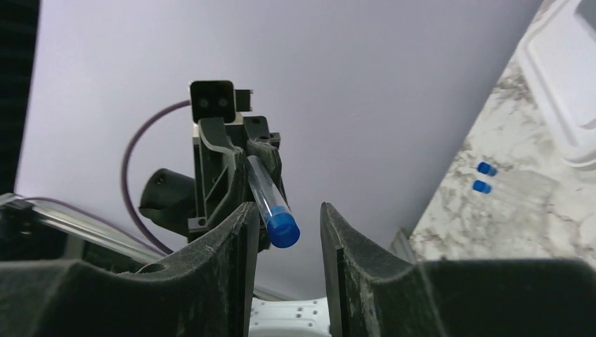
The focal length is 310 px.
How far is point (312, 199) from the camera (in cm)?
70.3
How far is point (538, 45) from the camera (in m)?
0.45
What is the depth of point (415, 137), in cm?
63.7
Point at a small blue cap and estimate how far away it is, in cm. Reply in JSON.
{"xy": [481, 186], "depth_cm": 34.1}
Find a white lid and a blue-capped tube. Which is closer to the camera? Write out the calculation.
White lid: at (557, 45), depth ~ 40.5 cm
Blue-capped tube: at (280, 222), depth ~ 12.5 cm
Compare the depths: 12.5 < 40.5
Answer: blue-capped tube
